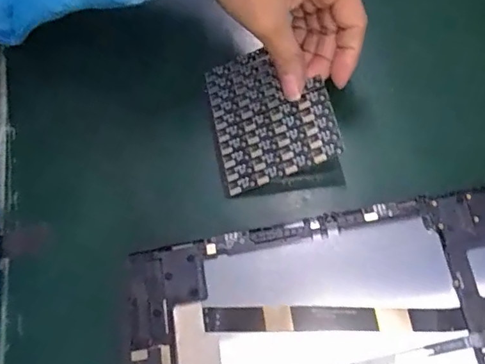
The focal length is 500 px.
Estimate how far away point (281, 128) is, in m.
0.337
